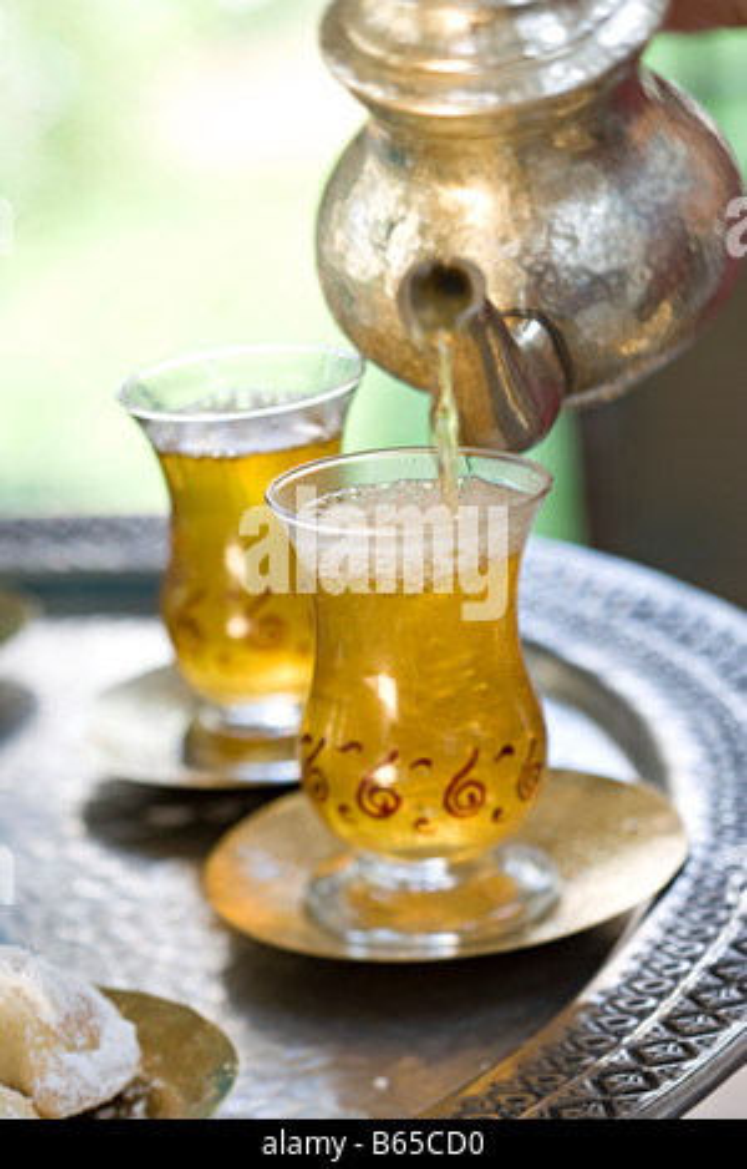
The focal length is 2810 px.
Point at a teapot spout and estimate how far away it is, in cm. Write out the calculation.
Position in the image: (489, 355)
Edges: (419, 262), (546, 434)
Size in the image = √((546 - 419)² + (434 - 262)²) = 214 px
Physical size ≈ 4.1 cm
Depth = focal length · physical size / size in the image = 2810 · 4.1 / 214 = 53.8 cm
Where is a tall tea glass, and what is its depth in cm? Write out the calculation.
Position in the image: (422, 694)
Edges: (407, 449), (432, 953)
Size in the image = √((432 - 407)² + (953 - 449)²) = 505 px
Physical size ≈ 10.3 cm
Depth = focal length · physical size / size in the image = 2810 · 10.3 / 505 = 57.3 cm
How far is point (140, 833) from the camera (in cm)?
67.0
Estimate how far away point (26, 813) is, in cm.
68.5
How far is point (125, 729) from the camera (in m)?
0.716
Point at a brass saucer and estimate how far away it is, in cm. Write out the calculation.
Position in the image: (563, 826)
Edges: (205, 886), (683, 846)
Size in the image = √((683 - 205)² + (886 - 846)²) = 480 px
Physical size ≈ 10.7 cm
Depth = focal length · physical size / size in the image = 2810 · 10.7 / 480 = 62.6 cm
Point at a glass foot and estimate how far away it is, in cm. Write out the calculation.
Position in the image: (432, 901)
Edges: (307, 908), (559, 891)
Size in the image = √((559 - 307)² + (908 - 891)²) = 253 px
Physical size ≈ 5.4 cm
Depth = focal length · physical size / size in the image = 2810 · 5.4 / 253 = 60.0 cm
